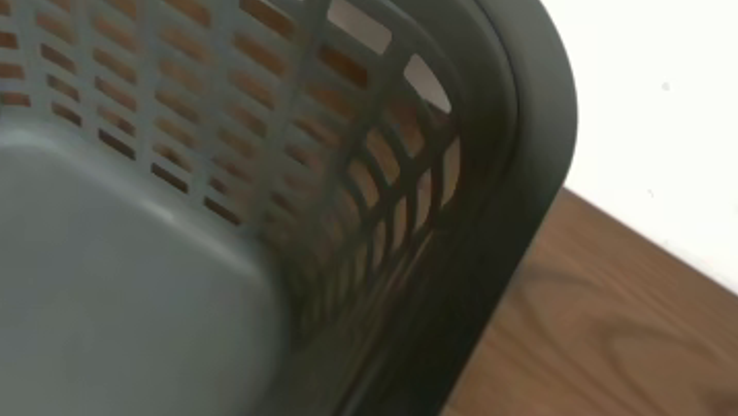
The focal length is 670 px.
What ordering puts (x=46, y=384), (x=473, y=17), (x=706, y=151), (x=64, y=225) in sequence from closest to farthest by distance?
(x=473, y=17) → (x=46, y=384) → (x=64, y=225) → (x=706, y=151)

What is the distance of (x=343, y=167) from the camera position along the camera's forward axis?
315mm

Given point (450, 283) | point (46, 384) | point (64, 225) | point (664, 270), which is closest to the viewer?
point (450, 283)

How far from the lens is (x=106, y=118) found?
400mm

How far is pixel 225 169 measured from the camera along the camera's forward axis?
0.38 m

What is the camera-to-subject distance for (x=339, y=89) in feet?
0.92

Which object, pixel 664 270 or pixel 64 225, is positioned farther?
pixel 664 270

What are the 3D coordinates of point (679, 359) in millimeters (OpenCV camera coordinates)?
(253, 123, 515)

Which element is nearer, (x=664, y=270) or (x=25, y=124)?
(x=25, y=124)

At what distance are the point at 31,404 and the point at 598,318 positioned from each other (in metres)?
0.39

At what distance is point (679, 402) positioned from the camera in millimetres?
497

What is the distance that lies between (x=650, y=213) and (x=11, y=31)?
1.511 feet

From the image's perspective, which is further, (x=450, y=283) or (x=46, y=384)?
(x=46, y=384)

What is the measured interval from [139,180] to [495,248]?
31.0cm

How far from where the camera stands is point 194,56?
0.31 metres

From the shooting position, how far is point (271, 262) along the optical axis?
428mm

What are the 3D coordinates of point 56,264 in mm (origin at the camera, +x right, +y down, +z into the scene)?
(-178, 34, 402)

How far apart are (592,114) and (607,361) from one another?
0.19m

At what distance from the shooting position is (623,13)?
419 millimetres

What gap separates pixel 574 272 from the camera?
1.722 ft

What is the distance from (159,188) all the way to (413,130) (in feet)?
0.74

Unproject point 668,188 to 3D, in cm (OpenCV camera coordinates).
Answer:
(23.7, -1.6, 51.0)

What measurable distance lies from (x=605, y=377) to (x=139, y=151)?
36.2cm
